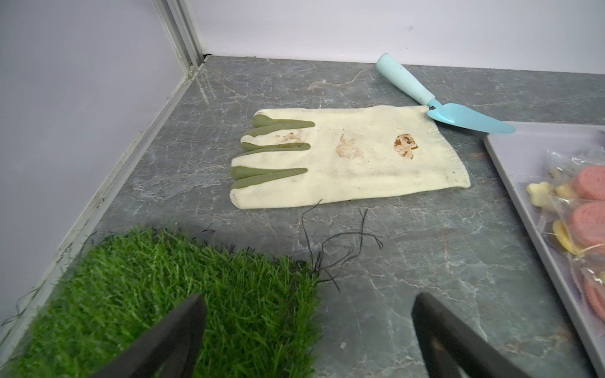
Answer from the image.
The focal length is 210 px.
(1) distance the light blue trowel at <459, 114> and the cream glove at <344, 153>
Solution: ~17.5 centimetres.
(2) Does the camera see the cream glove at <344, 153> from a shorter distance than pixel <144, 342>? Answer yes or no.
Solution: No.
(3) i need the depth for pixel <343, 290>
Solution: ~17.9 centimetres.
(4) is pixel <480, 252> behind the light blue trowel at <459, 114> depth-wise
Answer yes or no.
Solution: No.
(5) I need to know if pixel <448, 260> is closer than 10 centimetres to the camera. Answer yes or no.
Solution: No.
